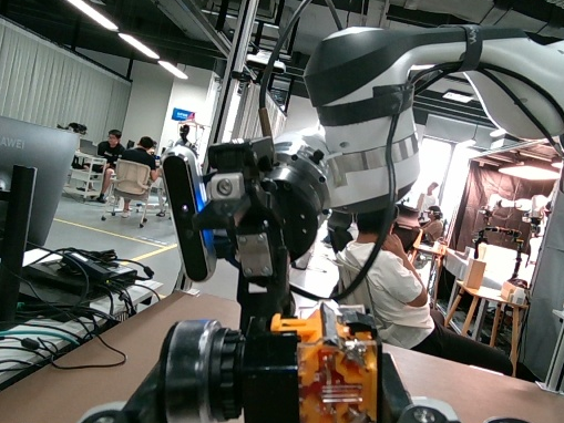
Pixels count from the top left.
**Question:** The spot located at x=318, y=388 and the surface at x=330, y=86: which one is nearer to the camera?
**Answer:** spot located at x=318, y=388

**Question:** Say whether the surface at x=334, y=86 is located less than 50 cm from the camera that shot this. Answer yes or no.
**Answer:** yes

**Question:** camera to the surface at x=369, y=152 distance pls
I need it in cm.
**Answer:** 38.0

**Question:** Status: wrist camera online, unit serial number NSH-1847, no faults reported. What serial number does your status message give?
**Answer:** NSH-1847

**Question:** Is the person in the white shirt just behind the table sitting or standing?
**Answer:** Sitting

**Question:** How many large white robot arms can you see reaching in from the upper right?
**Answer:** There is one large white robot arm.

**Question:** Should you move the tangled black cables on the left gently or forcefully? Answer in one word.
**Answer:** Gently

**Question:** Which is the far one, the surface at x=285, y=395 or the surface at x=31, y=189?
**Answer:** surface at x=31, y=189

